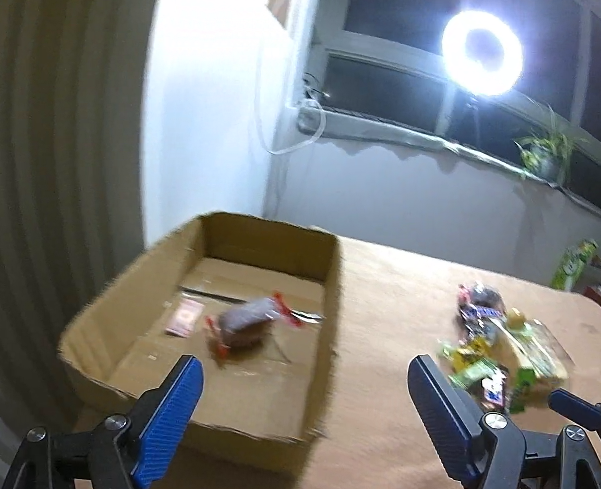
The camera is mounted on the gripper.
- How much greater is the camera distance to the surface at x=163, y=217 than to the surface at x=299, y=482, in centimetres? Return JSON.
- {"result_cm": 13.9}
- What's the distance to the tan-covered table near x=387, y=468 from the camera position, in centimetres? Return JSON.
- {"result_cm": 16.2}
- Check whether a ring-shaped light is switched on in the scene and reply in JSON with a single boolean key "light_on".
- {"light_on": true}
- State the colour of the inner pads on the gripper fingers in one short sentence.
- The inner pads on the gripper fingers are blue.
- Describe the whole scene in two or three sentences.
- An open cardboard box holding a few small items sits on a tan surface, with a pile of assorted packaged items to its right. Behind them are a pale wall and dark windows, with a glowing ring light and a potted plant near the sill. Black gripper fingers with blue pads reach in from the bottom of the view.
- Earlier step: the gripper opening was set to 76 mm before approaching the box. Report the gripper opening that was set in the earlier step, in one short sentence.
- The gripper opening was set to 76 mm.
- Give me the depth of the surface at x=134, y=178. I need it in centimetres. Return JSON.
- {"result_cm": 22.6}
